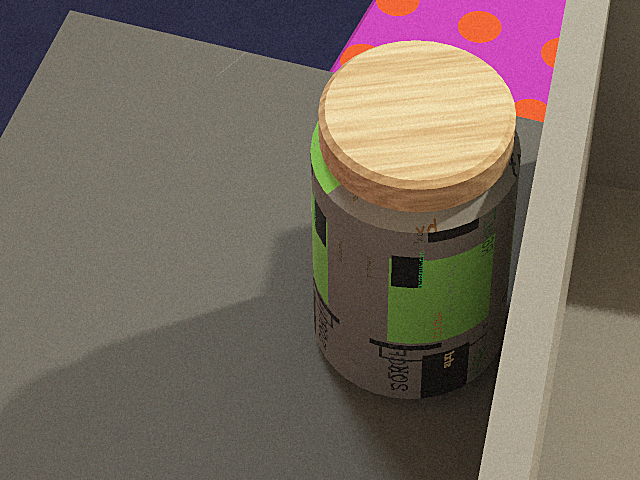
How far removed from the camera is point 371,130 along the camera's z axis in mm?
678

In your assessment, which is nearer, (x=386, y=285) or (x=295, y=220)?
(x=386, y=285)

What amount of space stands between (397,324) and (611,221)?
0.400 ft

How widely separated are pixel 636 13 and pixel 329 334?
0.150 m

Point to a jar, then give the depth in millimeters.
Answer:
(413,217), 678 millimeters

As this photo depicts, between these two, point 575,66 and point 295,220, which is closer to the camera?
point 575,66

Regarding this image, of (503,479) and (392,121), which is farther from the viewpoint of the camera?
(392,121)

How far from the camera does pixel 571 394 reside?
75.6cm

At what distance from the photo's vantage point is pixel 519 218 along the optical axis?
807 mm

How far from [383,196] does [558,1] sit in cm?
23.2

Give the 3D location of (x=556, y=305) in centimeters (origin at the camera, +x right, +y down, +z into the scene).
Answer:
(6.8, 1.9, 63.5)

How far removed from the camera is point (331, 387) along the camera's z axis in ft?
2.501

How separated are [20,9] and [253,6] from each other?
21.4 centimetres

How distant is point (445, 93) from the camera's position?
68.7 cm

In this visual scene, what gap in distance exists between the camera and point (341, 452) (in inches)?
29.36

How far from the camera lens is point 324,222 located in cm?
70.2

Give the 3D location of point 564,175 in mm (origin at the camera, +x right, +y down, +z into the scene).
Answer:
(74, -20, 664)

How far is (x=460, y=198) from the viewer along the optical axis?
67.4 cm
